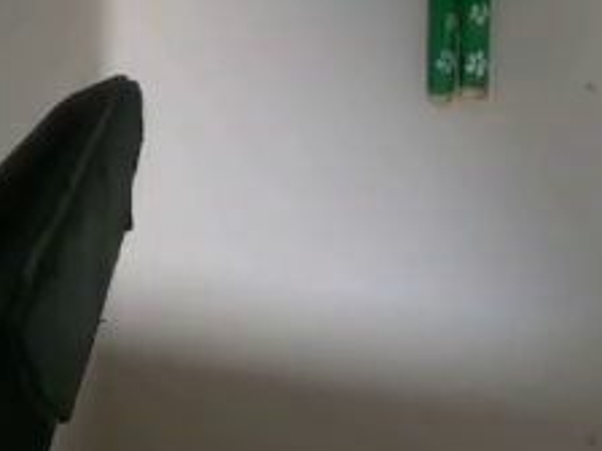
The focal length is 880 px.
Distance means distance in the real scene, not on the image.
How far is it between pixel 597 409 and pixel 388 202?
84mm

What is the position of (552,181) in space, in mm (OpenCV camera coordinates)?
(66, -12, 226)

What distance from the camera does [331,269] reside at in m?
0.251

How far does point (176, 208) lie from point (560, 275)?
108 millimetres

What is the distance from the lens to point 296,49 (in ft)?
0.746

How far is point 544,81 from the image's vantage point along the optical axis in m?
0.216

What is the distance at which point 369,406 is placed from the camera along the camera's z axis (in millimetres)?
263

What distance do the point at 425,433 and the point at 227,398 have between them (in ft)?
0.197

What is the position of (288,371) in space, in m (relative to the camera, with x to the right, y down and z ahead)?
(-0.003, 0.042, 0.265)

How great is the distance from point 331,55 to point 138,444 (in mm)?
138

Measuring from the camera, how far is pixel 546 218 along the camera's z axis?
230 mm

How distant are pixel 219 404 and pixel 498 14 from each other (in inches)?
5.60

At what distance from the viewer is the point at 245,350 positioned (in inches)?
10.49

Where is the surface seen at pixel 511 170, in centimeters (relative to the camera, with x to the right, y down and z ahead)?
(5.6, -1.5, 22.8)

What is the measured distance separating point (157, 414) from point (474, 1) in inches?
6.22

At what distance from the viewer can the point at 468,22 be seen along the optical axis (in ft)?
0.689

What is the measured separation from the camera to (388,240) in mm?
243

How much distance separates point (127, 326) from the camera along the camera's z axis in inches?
10.69
